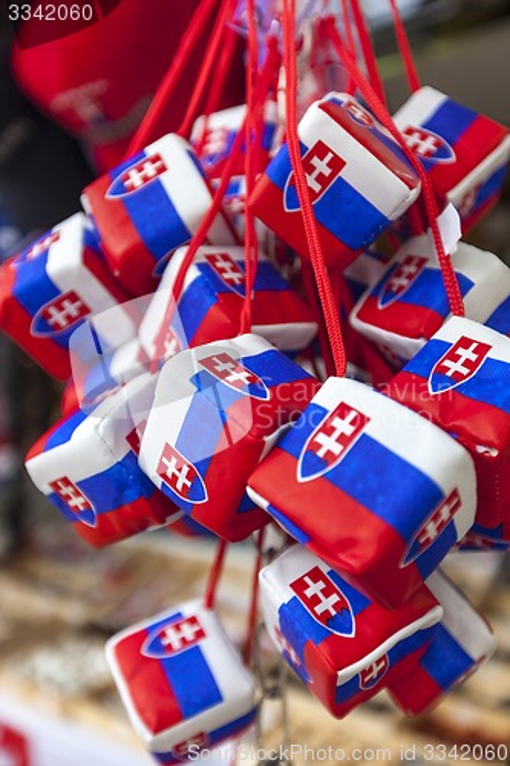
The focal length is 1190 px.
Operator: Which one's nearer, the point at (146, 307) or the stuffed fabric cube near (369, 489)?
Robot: The stuffed fabric cube near (369, 489) is closer to the camera.
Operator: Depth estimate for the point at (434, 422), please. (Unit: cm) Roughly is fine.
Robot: I'd estimate 37 centimeters.
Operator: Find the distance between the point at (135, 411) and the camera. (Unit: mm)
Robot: Somewhere near 420 millimeters.
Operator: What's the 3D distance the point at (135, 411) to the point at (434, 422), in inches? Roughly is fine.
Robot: roughly 4 inches
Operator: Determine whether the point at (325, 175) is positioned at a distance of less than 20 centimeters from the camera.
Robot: no
